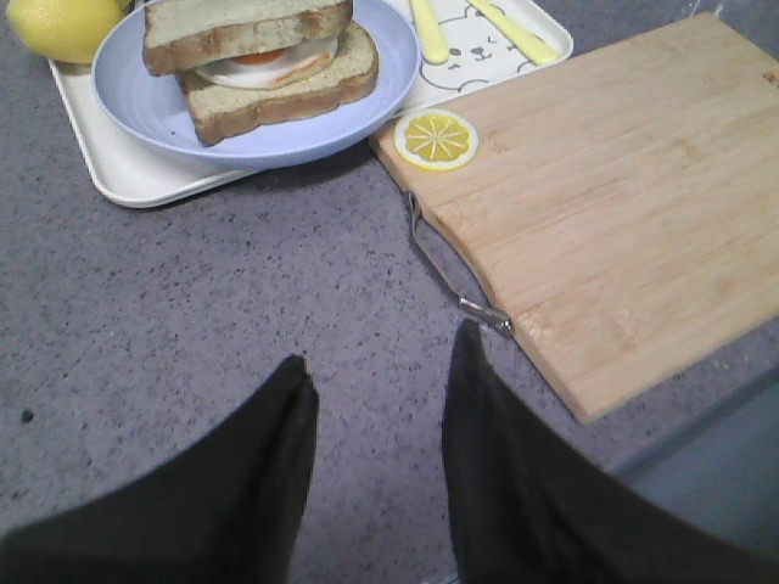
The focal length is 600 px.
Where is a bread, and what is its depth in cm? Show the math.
Location: (190, 33)
Edge pixels: (145, 37), (332, 37)
Apparent size = 332 - 145 = 187 px
Actual size ≈ 11.7 cm
Distance = focal length * actual size / apparent size = 600 * 11.7 / 187 = 37.5 cm
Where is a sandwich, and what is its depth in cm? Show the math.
Location: (252, 63)
Edge pixels: (151, 73), (376, 73)
Apparent size = 376 - 151 = 225 px
Actual size ≈ 14.7 cm
Distance = focal length * actual size / apparent size = 600 * 14.7 / 225 = 39.2 cm
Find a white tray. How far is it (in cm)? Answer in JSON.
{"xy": [136, 175], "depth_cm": 39.3}
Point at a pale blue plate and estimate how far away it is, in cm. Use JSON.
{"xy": [141, 102], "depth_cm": 42.2}
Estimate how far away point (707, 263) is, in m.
0.36
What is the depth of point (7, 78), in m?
0.45
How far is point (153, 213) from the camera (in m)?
0.38
